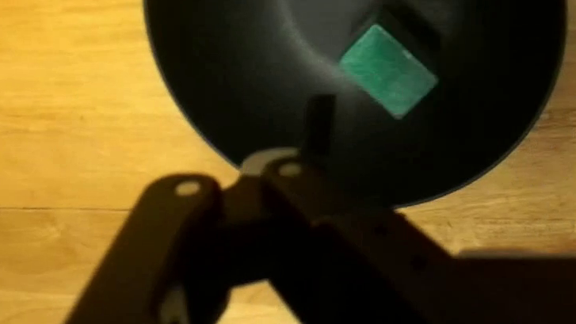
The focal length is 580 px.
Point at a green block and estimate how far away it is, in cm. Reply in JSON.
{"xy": [389, 73], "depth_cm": 27.4}
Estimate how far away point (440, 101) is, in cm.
29.1
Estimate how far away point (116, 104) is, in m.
0.341
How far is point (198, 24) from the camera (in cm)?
27.5
